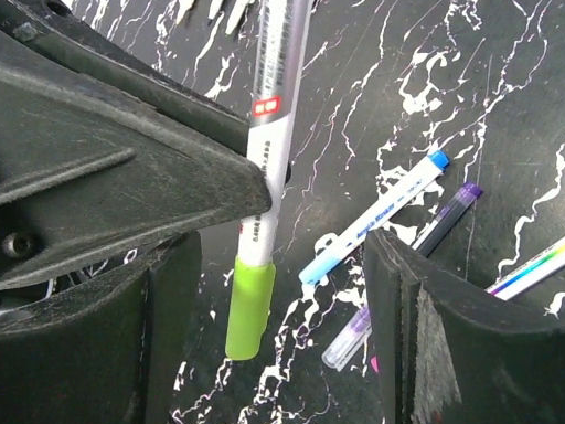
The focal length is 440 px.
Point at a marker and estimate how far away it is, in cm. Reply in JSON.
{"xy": [433, 166], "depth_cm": 25.0}
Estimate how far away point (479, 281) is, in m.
0.232
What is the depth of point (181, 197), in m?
0.109
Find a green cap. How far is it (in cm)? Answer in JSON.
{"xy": [254, 282], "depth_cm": 12.6}
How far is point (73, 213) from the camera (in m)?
0.115
